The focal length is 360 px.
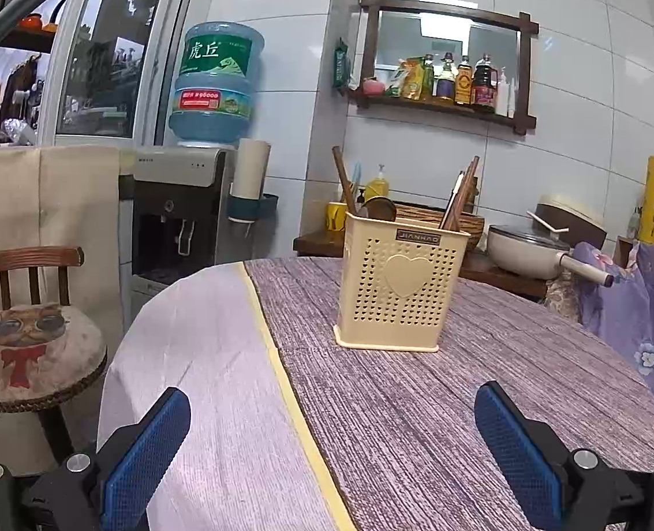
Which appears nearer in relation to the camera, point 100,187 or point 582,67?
point 100,187

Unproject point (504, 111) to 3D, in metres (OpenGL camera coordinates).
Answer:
(0.677, 0.606, -1.151)

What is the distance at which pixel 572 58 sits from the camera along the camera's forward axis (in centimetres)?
106.2

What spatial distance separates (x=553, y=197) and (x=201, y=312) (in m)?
1.207

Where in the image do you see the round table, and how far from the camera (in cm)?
(446, 447), 24.8 cm

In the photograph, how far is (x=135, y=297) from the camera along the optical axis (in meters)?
1.028

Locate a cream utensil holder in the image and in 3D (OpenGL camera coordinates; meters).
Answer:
(397, 291), at (0.080, -0.029, -0.395)

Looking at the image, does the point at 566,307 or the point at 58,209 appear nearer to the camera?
the point at 58,209

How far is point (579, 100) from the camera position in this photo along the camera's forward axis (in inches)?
43.33

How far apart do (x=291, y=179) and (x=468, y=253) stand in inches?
25.98

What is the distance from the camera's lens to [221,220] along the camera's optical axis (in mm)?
949

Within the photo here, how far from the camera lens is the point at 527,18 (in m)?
1.048

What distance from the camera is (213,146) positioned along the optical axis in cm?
96.3

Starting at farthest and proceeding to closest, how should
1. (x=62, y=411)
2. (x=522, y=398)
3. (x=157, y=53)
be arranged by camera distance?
(x=157, y=53) > (x=62, y=411) > (x=522, y=398)

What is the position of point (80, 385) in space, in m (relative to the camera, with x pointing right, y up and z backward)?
(-0.383, -0.179, -0.427)

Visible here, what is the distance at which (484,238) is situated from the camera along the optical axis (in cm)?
129.2

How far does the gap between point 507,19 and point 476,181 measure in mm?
764

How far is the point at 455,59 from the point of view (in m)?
1.189

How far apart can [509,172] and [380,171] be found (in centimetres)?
53.3
